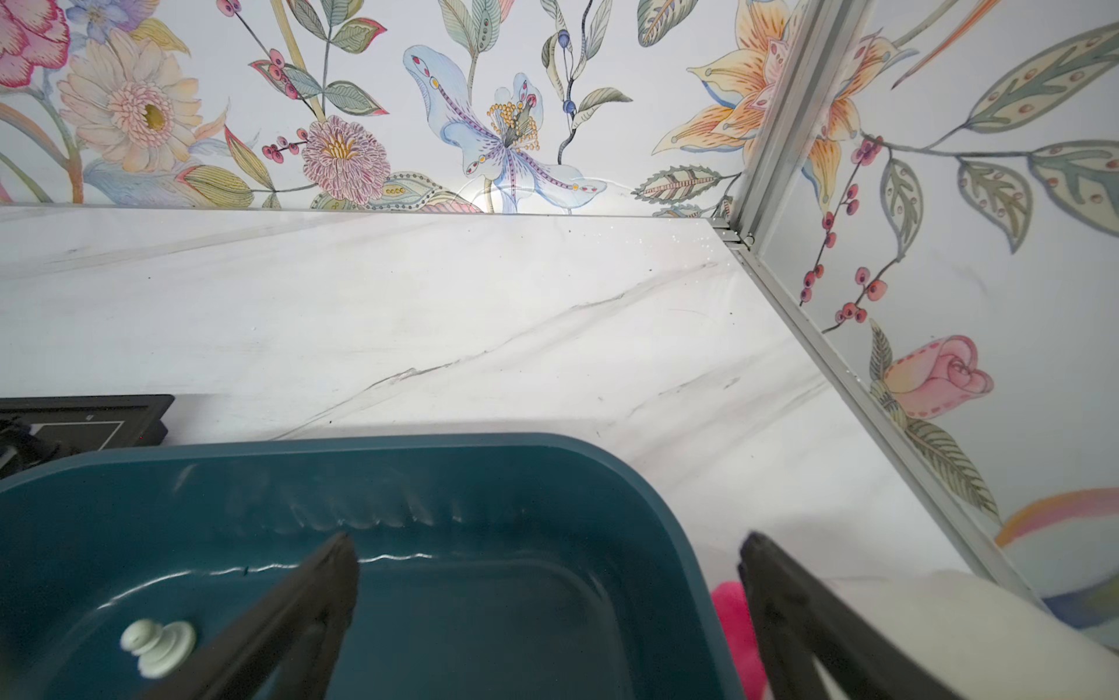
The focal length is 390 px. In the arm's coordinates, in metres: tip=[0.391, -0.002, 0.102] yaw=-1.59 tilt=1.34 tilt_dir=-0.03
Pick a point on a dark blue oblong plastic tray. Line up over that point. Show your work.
Dark blue oblong plastic tray: pixel (534, 589)
Spot straight below the gripper: (528, 660)
Error right in the picture: about 0.002 m
Error up in the picture: about 0.023 m
Picture right, in the arm's axes = (cos(yaw), sin(yaw)) = (cos(-1.59), sin(-1.59)) = (-0.019, -1.000)
Picture up, in the arm's axes = (-sin(yaw), cos(yaw)) = (1.000, -0.019)
Move = error right * picture right + error up * picture up = 0.002 * (-0.019, -1.000) + 0.023 * (1.000, -0.019) = (0.023, -0.002) m
Goal = tip + move = (0.391, -0.002) + (0.023, -0.002) = (0.414, -0.004) m
Length of the move = sqrt(0.023^2 + (-0.002)^2) = 0.023 m
Lined up to begin with (within 0.02 m)? 0.023 >= 0.02, so no
